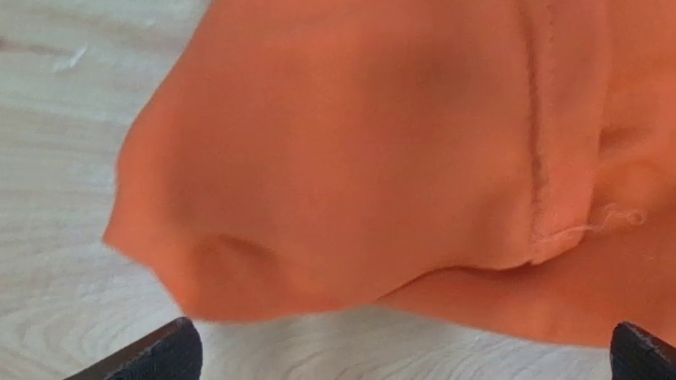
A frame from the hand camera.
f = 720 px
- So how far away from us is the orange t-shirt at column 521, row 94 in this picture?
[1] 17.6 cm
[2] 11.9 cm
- 1
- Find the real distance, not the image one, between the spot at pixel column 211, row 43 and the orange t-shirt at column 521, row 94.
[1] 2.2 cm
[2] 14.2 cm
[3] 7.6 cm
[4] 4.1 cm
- 3
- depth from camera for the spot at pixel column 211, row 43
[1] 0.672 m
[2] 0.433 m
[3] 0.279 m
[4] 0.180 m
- 4
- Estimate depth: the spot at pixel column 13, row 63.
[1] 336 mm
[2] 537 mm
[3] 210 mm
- 3
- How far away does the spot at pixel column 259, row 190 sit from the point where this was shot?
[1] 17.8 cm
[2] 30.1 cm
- 1
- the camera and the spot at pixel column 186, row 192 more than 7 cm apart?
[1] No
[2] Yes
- 2
